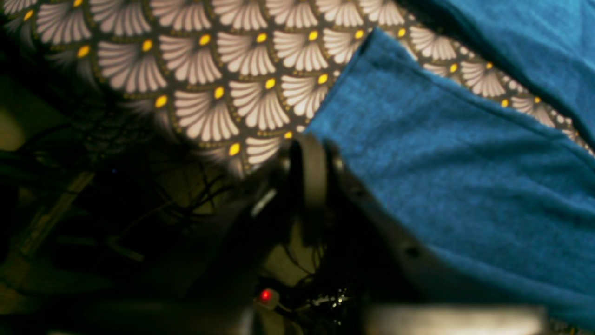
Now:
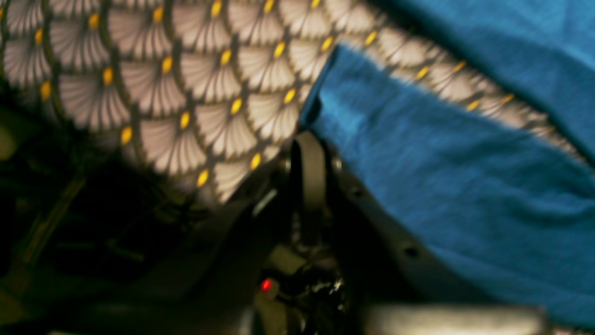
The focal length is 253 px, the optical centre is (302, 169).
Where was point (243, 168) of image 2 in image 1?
[274, 144]
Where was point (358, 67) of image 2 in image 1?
[390, 55]
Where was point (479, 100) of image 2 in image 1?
[509, 98]
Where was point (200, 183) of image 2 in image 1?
[231, 153]
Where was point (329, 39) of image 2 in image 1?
[361, 30]
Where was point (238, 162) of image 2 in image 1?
[270, 137]
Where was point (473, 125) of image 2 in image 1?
[506, 122]
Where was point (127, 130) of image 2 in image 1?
[162, 97]
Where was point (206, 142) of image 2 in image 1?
[239, 115]
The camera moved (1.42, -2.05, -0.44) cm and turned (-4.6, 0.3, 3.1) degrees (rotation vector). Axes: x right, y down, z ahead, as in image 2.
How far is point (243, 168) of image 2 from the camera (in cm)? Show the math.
Same point in image 1: (274, 144)
Lens distortion: small
Corrected for the turn = (274, 144) rotated by (4.6, -0.3, -3.1) degrees = (270, 125)
Disparity in y = 125 - 168 = -43 px
Pixels from centre = 125 - 169 = -44 px
Depth = (focal length * move down - pixels from centre * move ahead) / disparity = (253 * (-2.05) - (-44) * (-0.44)) / (-43) = (-518.65 - 19.36) / (-43) = -538.01 / (-43) = 12.5 cm
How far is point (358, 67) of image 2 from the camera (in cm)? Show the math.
Same point in image 1: (390, 55)
Lens distortion: small
Corrected for the turn = (390, 55) rotated by (4.6, -0.3, -3.1) degrees = (385, 25)
Disparity in y = 25 - 67 = -42 px
Pixels from centre = 25 - 169 = -144 px
Depth = (focal length * move down - pixels from centre * move ahead) / disparity = (253 * (-2.05) - (-144) * (-0.44)) / (-42) = (-518.65 - 63.36) / (-42) = -582.01 / (-42) = 13.9 cm
